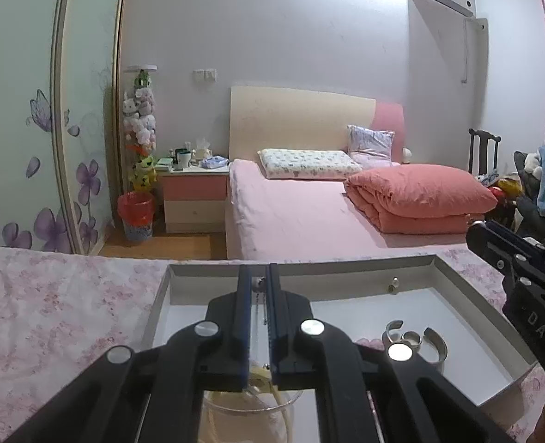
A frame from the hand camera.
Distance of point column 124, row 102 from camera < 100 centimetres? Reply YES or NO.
NO

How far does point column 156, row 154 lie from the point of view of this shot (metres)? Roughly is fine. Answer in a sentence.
Point column 156, row 154 lies at roughly 2.02 metres from the camera.

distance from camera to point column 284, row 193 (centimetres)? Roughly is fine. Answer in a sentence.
Point column 284, row 193 has a depth from the camera of 152 centimetres.

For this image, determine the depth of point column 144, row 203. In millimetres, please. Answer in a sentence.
Looking through the camera, point column 144, row 203 is about 1713 millimetres away.

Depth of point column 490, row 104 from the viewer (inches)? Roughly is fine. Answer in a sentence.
From the lens, point column 490, row 104 is about 85 inches away.

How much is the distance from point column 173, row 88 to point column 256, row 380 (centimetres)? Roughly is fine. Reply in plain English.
Straight-line distance, point column 173, row 88 to point column 256, row 380: 214 centimetres.

